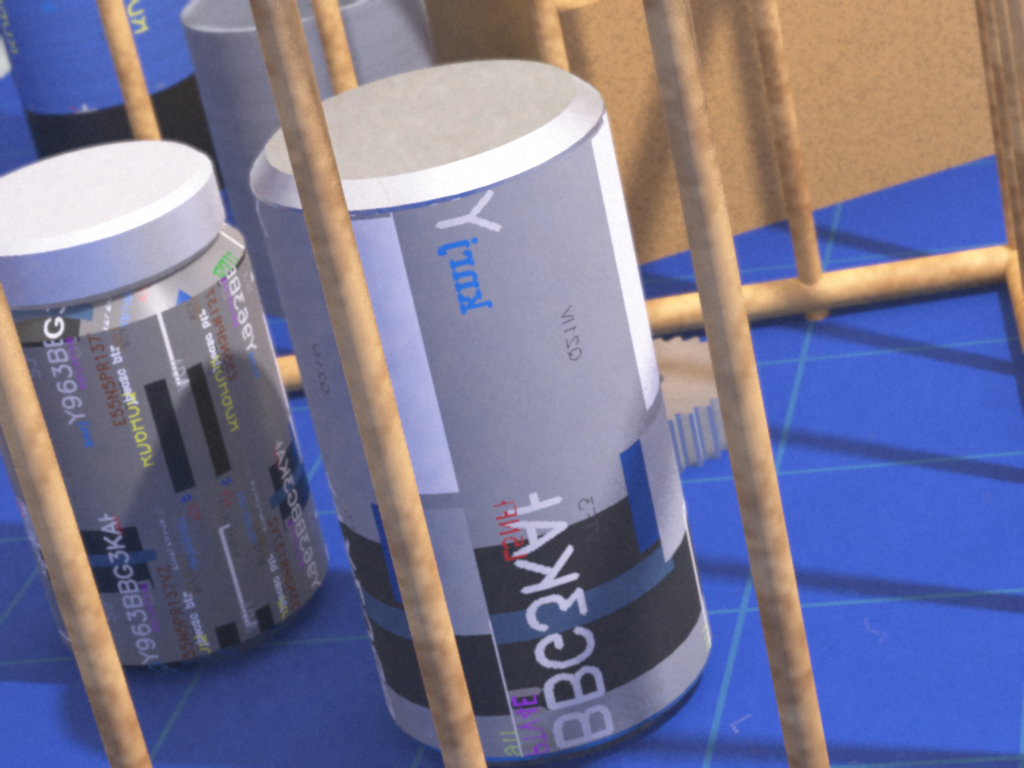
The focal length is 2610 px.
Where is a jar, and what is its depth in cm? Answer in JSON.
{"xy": [159, 403], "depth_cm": 52.9}
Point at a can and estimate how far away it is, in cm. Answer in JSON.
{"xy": [503, 403], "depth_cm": 46.2}
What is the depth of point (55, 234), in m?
0.517
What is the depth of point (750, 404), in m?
0.370
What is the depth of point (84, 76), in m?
0.806
